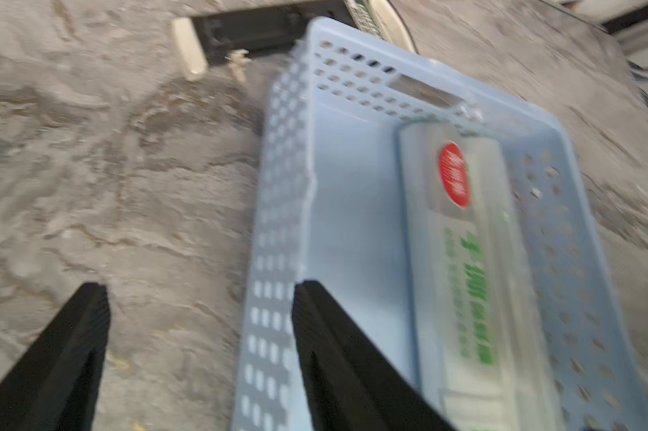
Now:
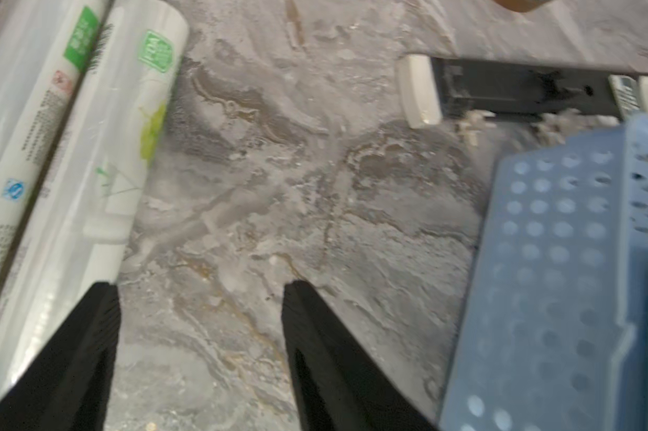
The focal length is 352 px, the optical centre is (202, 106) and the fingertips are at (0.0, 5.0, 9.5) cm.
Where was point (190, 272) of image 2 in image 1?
out of view
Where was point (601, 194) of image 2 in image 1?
[305, 87]
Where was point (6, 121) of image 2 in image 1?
out of view
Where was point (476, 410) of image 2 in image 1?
[257, 292]
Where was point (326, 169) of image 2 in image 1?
[111, 138]
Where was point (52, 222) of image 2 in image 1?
out of view
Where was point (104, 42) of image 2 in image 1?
out of view
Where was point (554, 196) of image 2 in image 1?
[288, 100]
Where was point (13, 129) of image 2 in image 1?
out of view
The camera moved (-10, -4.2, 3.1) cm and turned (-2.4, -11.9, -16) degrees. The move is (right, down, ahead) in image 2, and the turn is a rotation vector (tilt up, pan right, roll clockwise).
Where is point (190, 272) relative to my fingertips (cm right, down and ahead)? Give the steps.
Same point in image 1: out of view, so can't triangulate
Depth: about 20.5 cm
Right of the camera: about -0.7 cm
Down from the camera: about 9.1 cm
Offset = (right, down, depth) - fingertips = (-0.7, 9.1, 20.5) - (0.0, 5.0, 9.5) = (-0.7, 4.1, 11.0) cm
Between the fingers? no
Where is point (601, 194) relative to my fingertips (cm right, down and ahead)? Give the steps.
Same point in image 1: (305, 87)
Lens distortion: small
With the camera's turn undone = (305, 87) rotated by (2.4, 11.9, 16) degrees = (394, 113)
Shift in x = 394 - 601 = -207 px
Pixels from centre = 394 - 202 = 192 px
Depth = (focal length * move right - pixels from centre * move ahead) / shift = (352 * (-10) - 192 * 3.1) / (-207) = (-3520 - 595.2) / (-207) = -4115.2 / (-207) = 19.9 cm
Right of the camera: about 22.7 cm
Down from the camera: about 4.7 cm
Offset = (right, down, depth) - fingertips = (22.7, 4.7, 19.9) - (0.0, 5.0, 9.5) = (22.7, -0.3, 10.4) cm
Between the fingers? no
